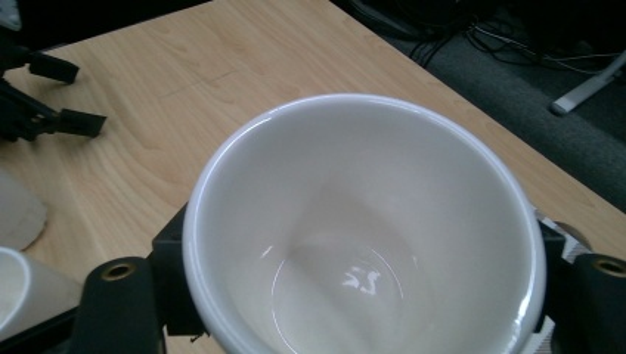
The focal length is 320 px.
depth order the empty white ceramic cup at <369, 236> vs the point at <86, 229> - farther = The point at <86, 229>.
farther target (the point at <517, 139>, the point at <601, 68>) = The point at <601, 68>.
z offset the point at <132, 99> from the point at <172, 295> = 296 millimeters.
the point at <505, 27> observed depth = 1638 millimeters.
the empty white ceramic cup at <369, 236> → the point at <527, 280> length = 54 millimeters.
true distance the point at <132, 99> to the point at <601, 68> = 1984 millimeters.
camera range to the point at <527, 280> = 64 millimeters.
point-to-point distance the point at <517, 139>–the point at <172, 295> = 417 millimeters.
